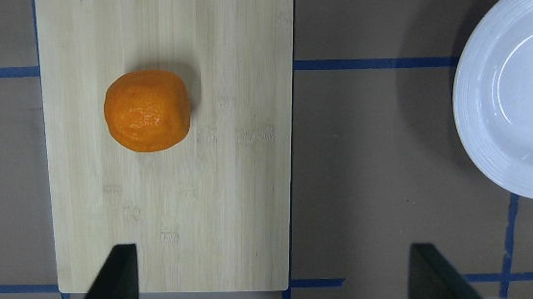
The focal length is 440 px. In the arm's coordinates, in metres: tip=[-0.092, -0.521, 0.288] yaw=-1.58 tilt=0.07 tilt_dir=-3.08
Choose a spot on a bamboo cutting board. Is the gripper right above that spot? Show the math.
Bamboo cutting board: pixel (201, 205)
Going straight down, the gripper lands at: (246, 105)
Gap right in the image: about -0.047 m
Gap up in the image: about -0.103 m
Image right, in the arm's axes = (cos(yaw), sin(yaw)) = (cos(-1.58), sin(-1.58)) = (-0.009, -1.000)
Image up, in the arm's axes = (-sin(yaw), cos(yaw)) = (1.000, -0.009)
Move = gap right * image right + gap up * image up = -0.047 * (-0.009, -1.000) + (-0.103) * (1.000, -0.009) = (-0.103, 0.048) m
Target = tip + move = (-0.092, -0.521) + (-0.103, 0.048) = (-0.195, -0.473) m
Length of the move = sqrt((-0.103)^2 + 0.048^2) = 0.114 m
Lined up (within 0.02 m)? 0.114 >= 0.02, so no
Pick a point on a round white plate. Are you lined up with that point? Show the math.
Round white plate: pixel (496, 99)
Going straight down, the gripper lands at: (246, 105)
Gap right in the image: about 0.244 m
Gap up in the image: about 0.002 m
Image right, in the arm's axes = (cos(yaw), sin(yaw)) = (cos(-1.58), sin(-1.58)) = (-0.009, -1.000)
Image up, in the arm's axes = (-sin(yaw), cos(yaw)) = (1.000, -0.009)
Move = gap right * image right + gap up * image up = 0.244 * (-0.009, -1.000) + 0.002 * (1.000, -0.009) = (0.000, -0.244) m
Target = tip + move = (-0.092, -0.521) + (0.000, -0.244) = (-0.092, -0.765) m
Length of the move = sqrt(0.000^2 + (-0.244)^2) = 0.244 m
Lined up (within 0.02 m)? 0.244 >= 0.02, so no
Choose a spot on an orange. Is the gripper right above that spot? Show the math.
Orange: pixel (146, 102)
Going straight down, the gripper lands at: (246, 105)
Gap right in the image: about -0.084 m
Gap up in the image: about 0.017 m
Image right, in the arm's axes = (cos(yaw), sin(yaw)) = (cos(-1.58), sin(-1.58)) = (-0.009, -1.000)
Image up, in the arm's axes = (-sin(yaw), cos(yaw)) = (1.000, -0.009)
Move = gap right * image right + gap up * image up = -0.084 * (-0.009, -1.000) + 0.017 * (1.000, -0.009) = (0.018, 0.084) m
Target = tip + move = (-0.092, -0.521) + (0.018, 0.084) = (-0.074, -0.437) m
Length of the move = sqrt(0.018^2 + 0.084^2) = 0.086 m
Lined up (within 0.02 m)? 0.086 >= 0.02, so no
